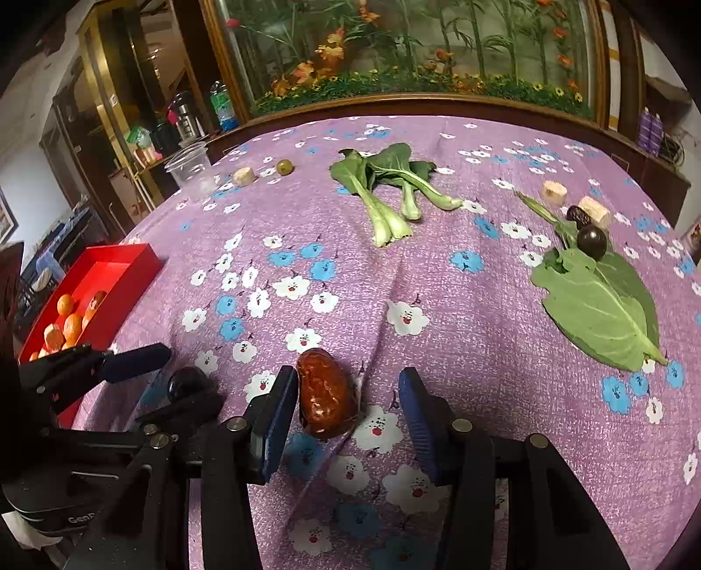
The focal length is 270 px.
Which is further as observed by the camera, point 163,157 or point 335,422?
point 163,157

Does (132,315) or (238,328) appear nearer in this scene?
(238,328)

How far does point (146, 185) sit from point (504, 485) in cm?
238.9

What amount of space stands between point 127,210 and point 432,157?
172.75 inches

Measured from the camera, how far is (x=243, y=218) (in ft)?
0.904

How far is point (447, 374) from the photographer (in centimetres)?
12.4

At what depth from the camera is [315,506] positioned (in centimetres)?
9.3

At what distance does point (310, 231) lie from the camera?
224mm

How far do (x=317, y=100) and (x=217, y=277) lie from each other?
1.235 meters

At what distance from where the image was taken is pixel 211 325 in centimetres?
17.7

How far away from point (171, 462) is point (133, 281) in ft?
0.818

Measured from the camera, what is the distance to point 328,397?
10.3 cm

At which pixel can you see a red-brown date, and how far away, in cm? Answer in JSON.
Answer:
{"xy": [327, 397], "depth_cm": 10.4}

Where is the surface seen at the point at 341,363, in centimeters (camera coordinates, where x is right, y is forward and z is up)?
(-0.3, 13.9, -3.2)

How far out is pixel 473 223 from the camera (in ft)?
0.626

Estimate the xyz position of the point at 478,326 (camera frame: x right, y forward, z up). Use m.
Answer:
(0.073, 0.137, -0.013)

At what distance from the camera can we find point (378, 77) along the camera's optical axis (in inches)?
35.09

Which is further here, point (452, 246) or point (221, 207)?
point (221, 207)
